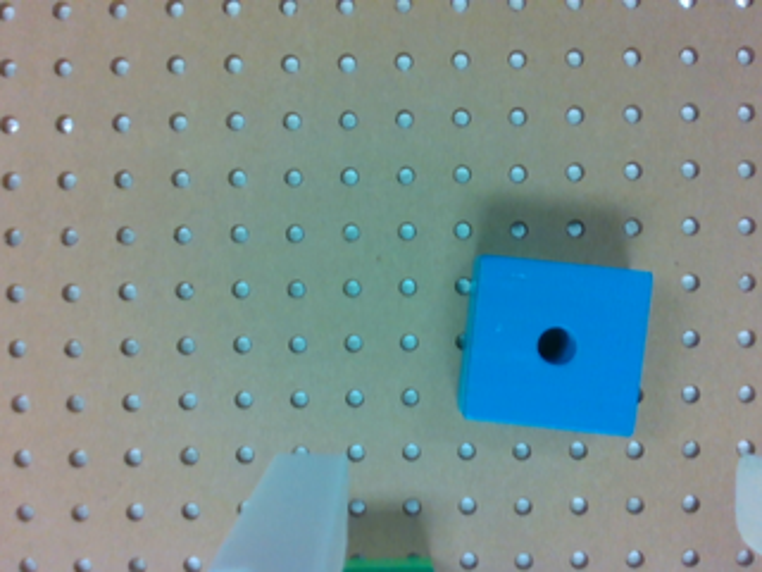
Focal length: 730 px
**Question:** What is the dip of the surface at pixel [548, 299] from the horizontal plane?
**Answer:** 2 deg

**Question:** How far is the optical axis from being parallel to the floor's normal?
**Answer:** 2 deg

